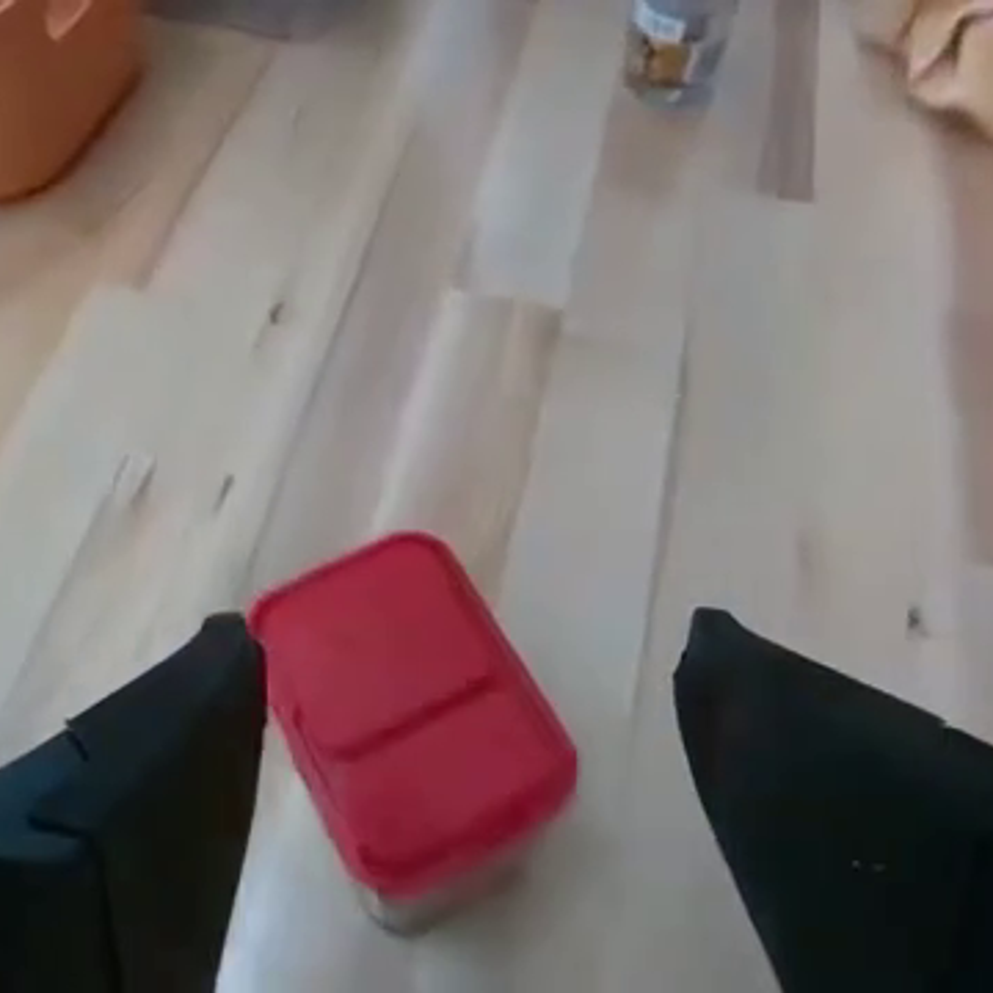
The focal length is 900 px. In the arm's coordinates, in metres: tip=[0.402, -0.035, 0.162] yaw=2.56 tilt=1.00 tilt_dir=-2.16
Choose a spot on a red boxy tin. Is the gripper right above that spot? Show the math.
Red boxy tin: at (428, 746)
Spot straight below the gripper: (442, 830)
Gap right in the image ≈ -0.002 m
Gap up in the image ≈ 0.016 m
Image right, in the arm's axes = (cos(yaw), sin(yaw)) = (cos(2.56), sin(2.56)) = (-0.836, 0.549)
Image up, in the arm's axes = (-sin(yaw), cos(yaw)) = (-0.549, -0.836)
Move = gap right × image right + gap up × image up = -0.002 × (-0.836, 0.549) + 0.016 × (-0.549, -0.836) = (-0.007, -0.014) m
Target = tip + move = (0.402, -0.035) + (-0.007, -0.014) = (0.395, -0.049) m
Length of the move = √((-0.007)² + (-0.014)²) = 0.016 m
Lined up (within 0.02 m)? 0.016 < 0.02, so yes
